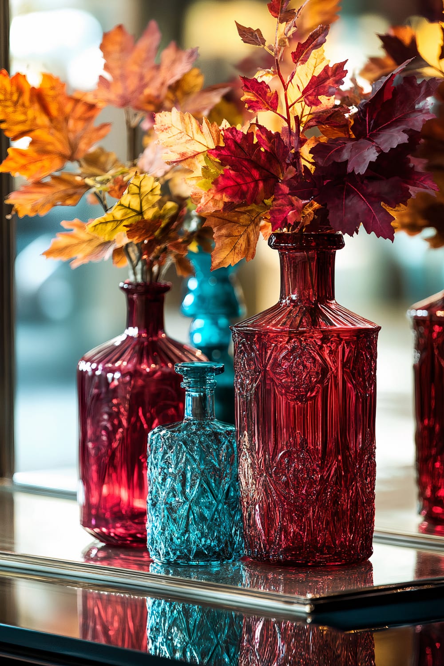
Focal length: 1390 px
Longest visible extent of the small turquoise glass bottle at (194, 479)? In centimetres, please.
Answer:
About 14.9 centimetres
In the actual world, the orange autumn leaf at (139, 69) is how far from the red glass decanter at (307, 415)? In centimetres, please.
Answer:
About 37.0 centimetres
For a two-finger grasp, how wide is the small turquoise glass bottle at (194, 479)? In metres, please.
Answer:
About 0.065 metres
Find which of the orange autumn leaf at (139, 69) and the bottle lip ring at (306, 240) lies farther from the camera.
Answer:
The orange autumn leaf
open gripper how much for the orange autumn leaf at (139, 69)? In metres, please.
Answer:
About 0.100 metres
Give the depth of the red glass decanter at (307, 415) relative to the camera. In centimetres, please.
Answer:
About 100.7 centimetres
